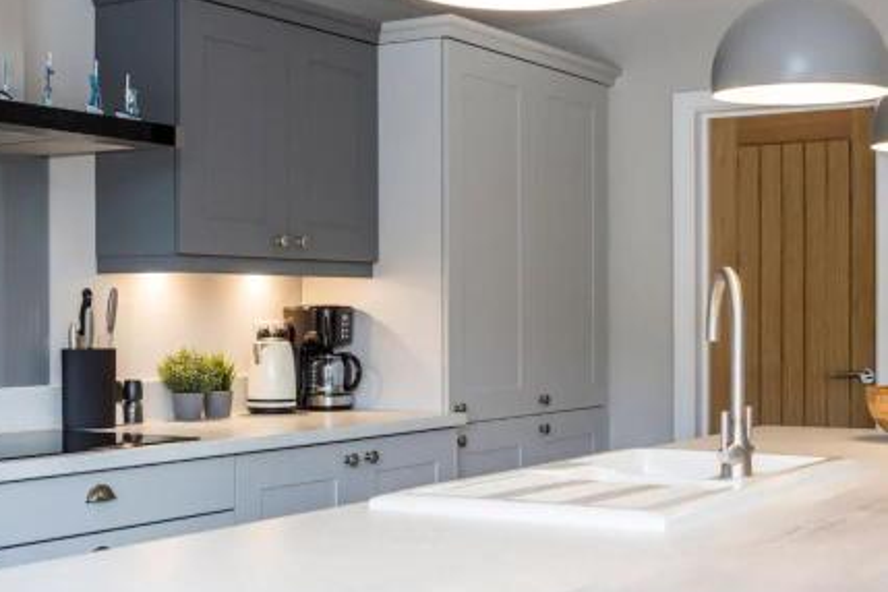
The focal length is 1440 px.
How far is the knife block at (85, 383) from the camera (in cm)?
380.9
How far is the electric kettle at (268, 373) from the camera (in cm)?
438.3
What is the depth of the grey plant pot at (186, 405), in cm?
415.2
